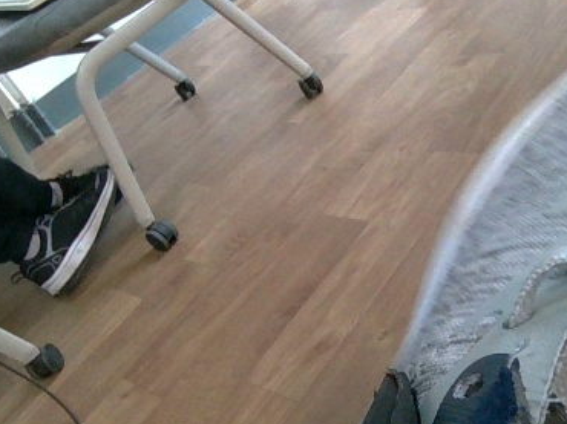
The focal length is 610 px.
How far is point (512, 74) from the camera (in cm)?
117.6
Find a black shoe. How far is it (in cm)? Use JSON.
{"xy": [65, 233], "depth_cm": 122.3}
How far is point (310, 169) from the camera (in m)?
1.22
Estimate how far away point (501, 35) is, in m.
1.32
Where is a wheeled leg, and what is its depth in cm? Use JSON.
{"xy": [45, 363], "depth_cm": 102.9}
